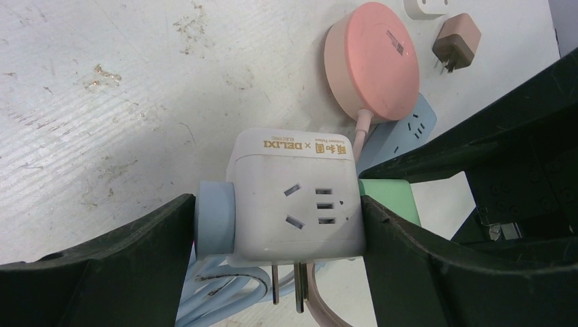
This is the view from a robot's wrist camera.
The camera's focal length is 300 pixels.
**In the image, is the pale-blue power strip up or down from the small brown adapter?**
down

**Move the pale-blue power strip, not the camera: which way, horizontally, gets it centred in the image?**
left

**Is the small brown adapter too wide to fit between gripper fingers that open to 1.2 inches? (Y/N)**
Y

**Which way does the small brown adapter need to move, left or right, to be horizontally centred in the photo?**
left

